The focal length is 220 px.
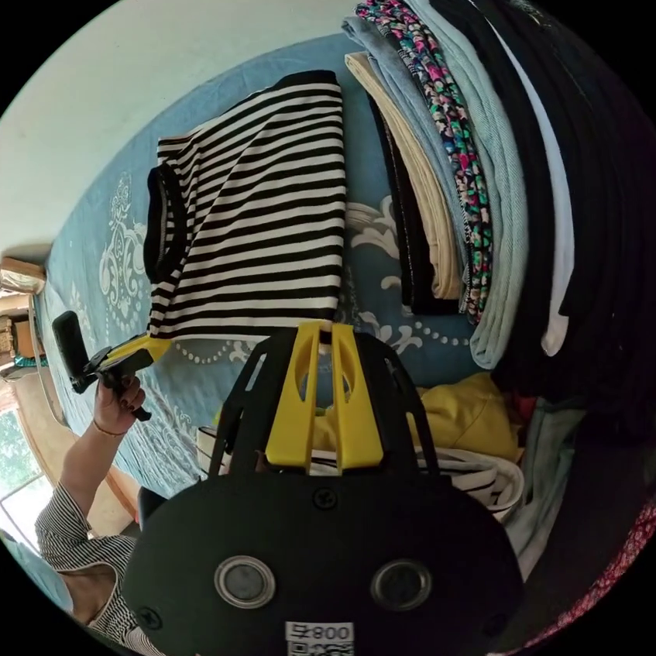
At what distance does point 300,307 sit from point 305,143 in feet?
0.719

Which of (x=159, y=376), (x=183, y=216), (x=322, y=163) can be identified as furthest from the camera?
(x=159, y=376)

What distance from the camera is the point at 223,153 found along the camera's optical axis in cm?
25.6

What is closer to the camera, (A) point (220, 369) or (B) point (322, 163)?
(B) point (322, 163)

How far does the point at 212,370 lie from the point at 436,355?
1.183 ft

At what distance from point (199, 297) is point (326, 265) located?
20.2 centimetres

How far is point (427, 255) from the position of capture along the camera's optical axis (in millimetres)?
221

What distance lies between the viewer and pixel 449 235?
17.5 cm

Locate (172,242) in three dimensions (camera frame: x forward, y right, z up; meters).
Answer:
(0.289, -0.259, 0.143)

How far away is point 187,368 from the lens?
1.197ft

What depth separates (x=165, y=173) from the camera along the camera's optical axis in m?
0.251

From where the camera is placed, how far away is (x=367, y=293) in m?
0.268

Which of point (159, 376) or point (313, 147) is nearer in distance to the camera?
point (313, 147)

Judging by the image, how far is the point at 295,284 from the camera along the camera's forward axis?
10.37 inches

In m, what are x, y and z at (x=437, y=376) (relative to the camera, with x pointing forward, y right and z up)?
(0.265, 0.147, -0.065)

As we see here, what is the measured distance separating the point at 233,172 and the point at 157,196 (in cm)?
16.1

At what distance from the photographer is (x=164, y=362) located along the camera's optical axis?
37.9 centimetres

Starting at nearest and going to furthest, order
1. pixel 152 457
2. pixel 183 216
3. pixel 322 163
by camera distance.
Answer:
pixel 322 163
pixel 183 216
pixel 152 457

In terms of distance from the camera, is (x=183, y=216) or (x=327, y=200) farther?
(x=183, y=216)

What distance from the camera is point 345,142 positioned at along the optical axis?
9.07 inches

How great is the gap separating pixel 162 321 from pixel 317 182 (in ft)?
1.024

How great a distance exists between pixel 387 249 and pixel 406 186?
0.080 meters

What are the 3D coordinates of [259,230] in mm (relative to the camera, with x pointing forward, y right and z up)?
(267, -92, 131)
